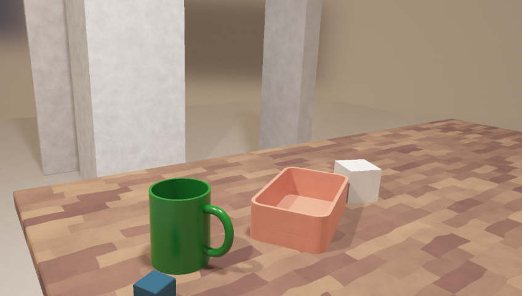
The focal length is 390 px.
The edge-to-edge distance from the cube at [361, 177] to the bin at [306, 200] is 0.4 in.
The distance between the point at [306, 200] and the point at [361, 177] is 3.8 in.
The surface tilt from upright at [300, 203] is 90 degrees.
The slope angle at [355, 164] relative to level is 0 degrees.
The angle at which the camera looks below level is 16 degrees.
